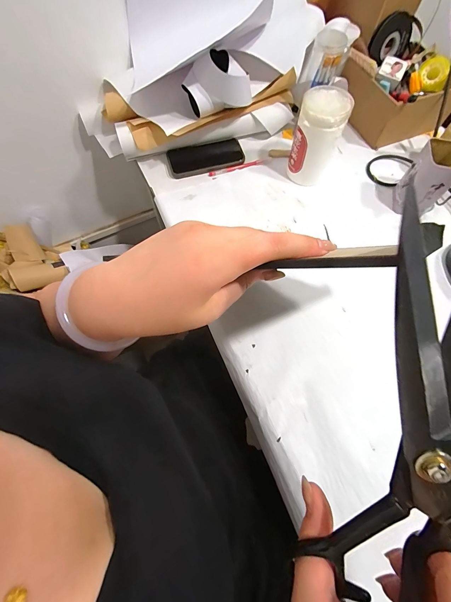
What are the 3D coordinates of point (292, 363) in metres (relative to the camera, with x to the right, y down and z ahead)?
(0.106, 0.099, 0.436)

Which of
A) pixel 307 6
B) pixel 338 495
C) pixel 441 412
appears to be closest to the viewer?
pixel 441 412

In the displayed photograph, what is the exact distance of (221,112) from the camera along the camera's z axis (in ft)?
1.844

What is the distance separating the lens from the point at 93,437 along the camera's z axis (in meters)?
0.225

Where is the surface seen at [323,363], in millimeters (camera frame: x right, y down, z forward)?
(155, 99, 436)

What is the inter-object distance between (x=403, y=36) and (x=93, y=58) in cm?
65.5

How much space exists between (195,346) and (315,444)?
0.283 m

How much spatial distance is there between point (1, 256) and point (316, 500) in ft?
3.229

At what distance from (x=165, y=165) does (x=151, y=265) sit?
0.519 meters

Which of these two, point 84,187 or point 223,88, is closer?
point 223,88

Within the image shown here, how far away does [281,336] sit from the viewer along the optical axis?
0.454 meters

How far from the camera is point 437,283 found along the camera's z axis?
18.94 inches

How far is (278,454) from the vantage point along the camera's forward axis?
15.32 inches

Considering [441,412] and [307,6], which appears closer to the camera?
[441,412]

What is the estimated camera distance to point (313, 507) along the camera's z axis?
6.73 inches

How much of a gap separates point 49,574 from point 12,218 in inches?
34.44

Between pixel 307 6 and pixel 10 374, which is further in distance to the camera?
pixel 307 6

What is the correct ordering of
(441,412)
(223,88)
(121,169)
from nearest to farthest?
(441,412) < (223,88) < (121,169)

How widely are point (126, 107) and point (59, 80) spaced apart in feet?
0.403

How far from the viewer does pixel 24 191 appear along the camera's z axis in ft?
2.405

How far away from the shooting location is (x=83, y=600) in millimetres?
162

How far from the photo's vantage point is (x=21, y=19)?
14.78 inches

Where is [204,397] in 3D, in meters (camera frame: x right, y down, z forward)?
(-0.041, 0.185, 0.526)
